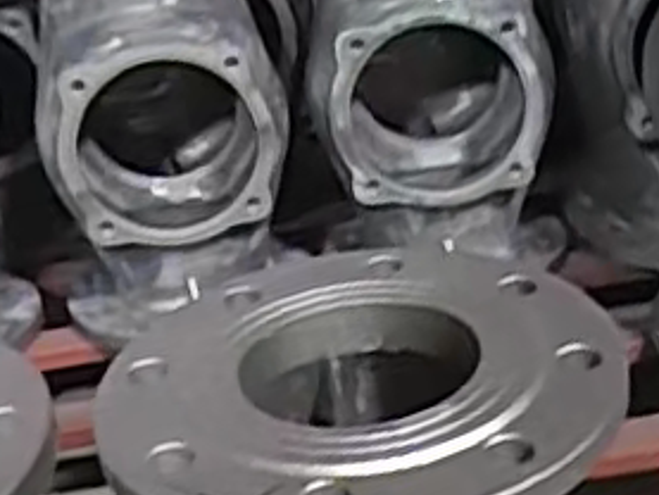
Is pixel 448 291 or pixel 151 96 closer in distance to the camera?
pixel 448 291

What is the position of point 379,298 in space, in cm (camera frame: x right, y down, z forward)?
(2.3, 2.3, 59.3)

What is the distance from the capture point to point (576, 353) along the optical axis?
1.721ft

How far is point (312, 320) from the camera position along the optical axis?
58.6 cm

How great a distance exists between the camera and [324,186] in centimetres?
140.5

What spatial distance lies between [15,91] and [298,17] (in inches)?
10.89

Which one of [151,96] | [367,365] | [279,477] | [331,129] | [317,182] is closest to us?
[279,477]

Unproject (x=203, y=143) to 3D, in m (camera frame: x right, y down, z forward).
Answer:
(-0.116, -0.095, 1.225)

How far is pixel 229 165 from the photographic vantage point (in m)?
1.130

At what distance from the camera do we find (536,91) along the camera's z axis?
3.315 ft

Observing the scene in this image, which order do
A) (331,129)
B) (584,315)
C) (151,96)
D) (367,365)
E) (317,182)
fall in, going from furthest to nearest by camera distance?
(317,182) → (151,96) → (331,129) → (367,365) → (584,315)

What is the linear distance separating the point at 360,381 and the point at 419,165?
54.8 centimetres

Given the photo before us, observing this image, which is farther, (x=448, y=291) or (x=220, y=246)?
(x=220, y=246)

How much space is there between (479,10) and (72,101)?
12.55 inches

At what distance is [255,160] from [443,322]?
47.6 centimetres

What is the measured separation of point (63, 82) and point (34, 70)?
0.201 metres

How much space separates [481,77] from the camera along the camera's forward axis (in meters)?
1.187

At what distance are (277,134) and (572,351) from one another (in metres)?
0.545

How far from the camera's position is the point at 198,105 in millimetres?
1171

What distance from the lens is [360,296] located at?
60.0 cm

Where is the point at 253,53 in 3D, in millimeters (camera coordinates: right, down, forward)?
(-57, -146, 1000)

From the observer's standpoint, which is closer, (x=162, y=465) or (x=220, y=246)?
(x=162, y=465)

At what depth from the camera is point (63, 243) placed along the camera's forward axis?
133.6cm
